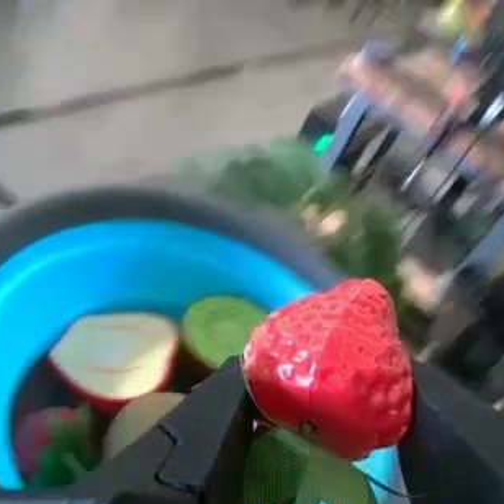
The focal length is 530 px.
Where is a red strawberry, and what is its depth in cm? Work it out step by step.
Location: (326, 354)
Edge pixels: (304, 298), (357, 458)
Apparent size = √((357 - 304)² + (458 - 298)²) = 169 px
Actual size ≈ 3.0 cm
Distance = focal length · actual size / apparent size = 530 · 3.0 / 169 = 9.4 cm
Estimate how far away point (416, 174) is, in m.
2.843
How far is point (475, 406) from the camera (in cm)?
8.3
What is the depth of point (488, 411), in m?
0.081
